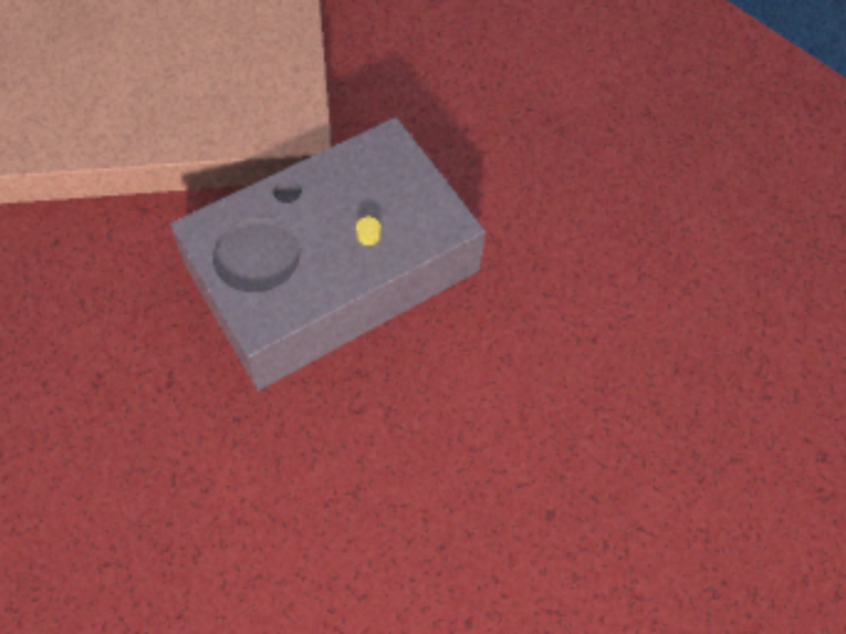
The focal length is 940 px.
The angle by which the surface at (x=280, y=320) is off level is 1°.
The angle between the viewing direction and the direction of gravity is 27°.
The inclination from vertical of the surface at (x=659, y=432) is 90°.
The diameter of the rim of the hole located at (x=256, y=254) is 3.6 cm.
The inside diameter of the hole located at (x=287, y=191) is 1.2 cm.
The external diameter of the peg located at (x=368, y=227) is 1.0 cm.
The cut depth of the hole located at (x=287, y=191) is 0.7 cm.
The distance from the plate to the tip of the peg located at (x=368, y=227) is 0.6 cm.
